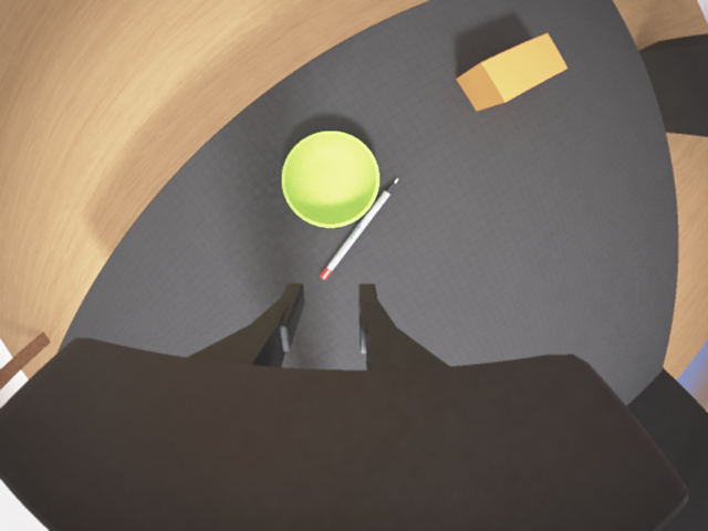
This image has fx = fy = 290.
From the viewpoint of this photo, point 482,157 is 0.302 m away.
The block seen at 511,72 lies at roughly 0.204 m from the camera.
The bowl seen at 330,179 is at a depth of 0.306 m.
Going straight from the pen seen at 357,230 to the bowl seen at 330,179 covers 0.066 m.
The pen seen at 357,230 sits 0.323 m from the camera.
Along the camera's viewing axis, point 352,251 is 0.341 m out.
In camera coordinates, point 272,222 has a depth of 0.326 m.
